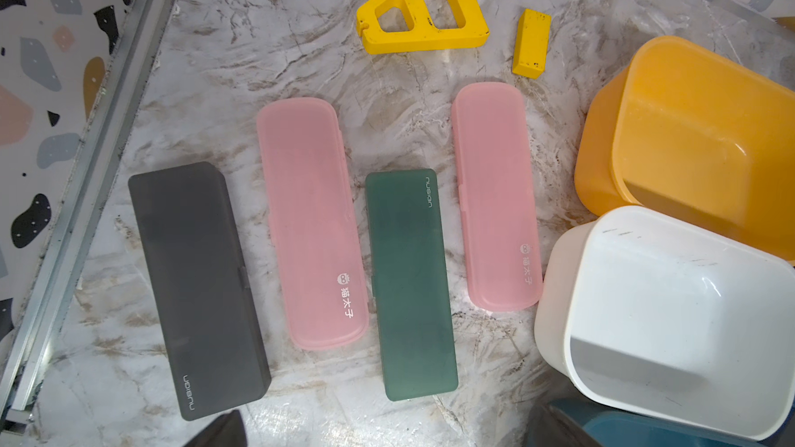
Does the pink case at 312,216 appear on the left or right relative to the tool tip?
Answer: left
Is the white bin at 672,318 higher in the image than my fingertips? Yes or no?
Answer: yes
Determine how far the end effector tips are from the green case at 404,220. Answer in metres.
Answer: 0.202
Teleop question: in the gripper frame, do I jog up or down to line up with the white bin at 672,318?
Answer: down
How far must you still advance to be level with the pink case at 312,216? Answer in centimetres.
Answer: 19.8
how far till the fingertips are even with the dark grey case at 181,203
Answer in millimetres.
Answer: 180
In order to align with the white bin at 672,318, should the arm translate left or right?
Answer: right
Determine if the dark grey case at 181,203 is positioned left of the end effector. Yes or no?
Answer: yes
